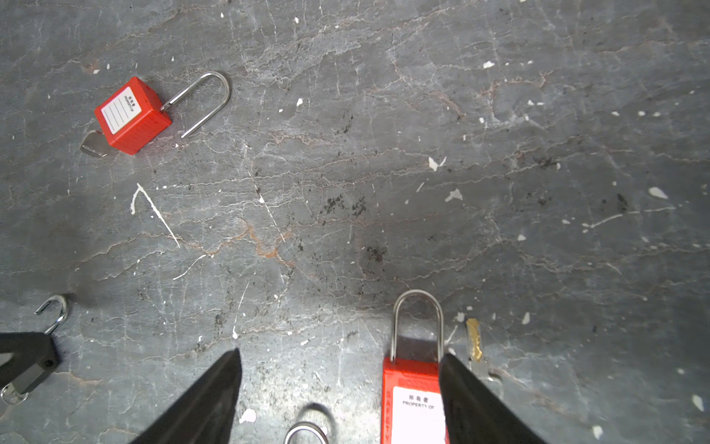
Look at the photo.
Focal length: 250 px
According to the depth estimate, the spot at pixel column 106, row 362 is 19.8 centimetres from the camera.
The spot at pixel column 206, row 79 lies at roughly 21.7 centimetres from the camera.
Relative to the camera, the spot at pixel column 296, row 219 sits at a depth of 18.4 centimetres.
